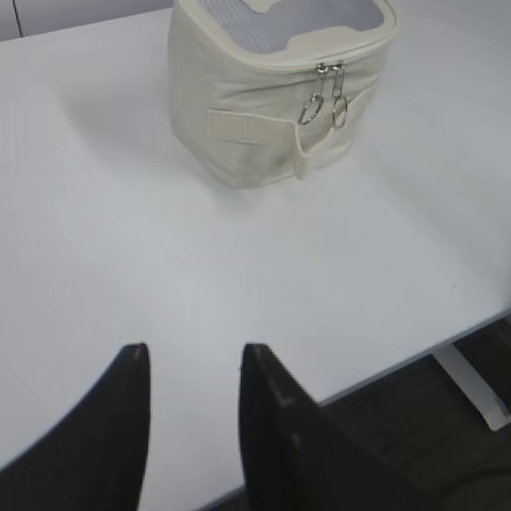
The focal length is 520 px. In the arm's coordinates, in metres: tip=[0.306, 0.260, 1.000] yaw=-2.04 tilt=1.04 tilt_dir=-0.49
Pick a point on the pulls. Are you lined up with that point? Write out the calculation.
Pulls: pixel (310, 110)
Where the gripper would land if lowered straight down: below the picture
Error right in the picture ≈ 0.110 m
Error up in the picture ≈ 0.318 m
Picture right, in the arm's axes = (cos(yaw), sin(yaw)) = (cos(-2.04), sin(-2.04)) = (-0.452, -0.892)
Picture up, in the arm's axes = (-sin(yaw), cos(yaw)) = (0.892, -0.452)
Move = error right × picture right + error up × picture up = 0.110 × (-0.452, -0.892) + 0.318 × (0.892, -0.452) = (0.234, -0.242) m
Goal = tip + move = (0.306, 0.260) + (0.234, -0.242) = (0.540, 0.018) m
Distance to move = √(0.234² + (-0.242)²) = 0.337 m
Lined up (within 0.02 m)? 0.337 ≥ 0.02, so no
